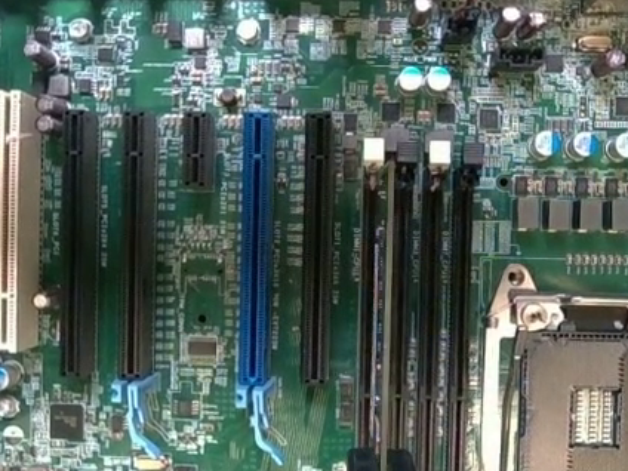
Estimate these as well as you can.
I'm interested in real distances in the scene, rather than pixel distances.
straight-line distance the spot at pixel (x=6, y=110) to the spot at pixel (x=245, y=399): 12 centimetres.
lens-to-spot at pixel (x=175, y=222) distance: 20 centimetres.
the spot at pixel (x=117, y=348) camera depth: 20 centimetres.
the spot at pixel (x=612, y=172) z-depth: 20 centimetres.
distance between the spot at pixel (x=612, y=172) and the spot at pixel (x=379, y=385): 11 centimetres.
Distance (the spot at pixel (x=25, y=366), the spot at pixel (x=175, y=222)): 7 centimetres.
distance from camera to the spot at pixel (x=379, y=385): 20 centimetres.
range to the spot at pixel (x=6, y=110): 19 centimetres.
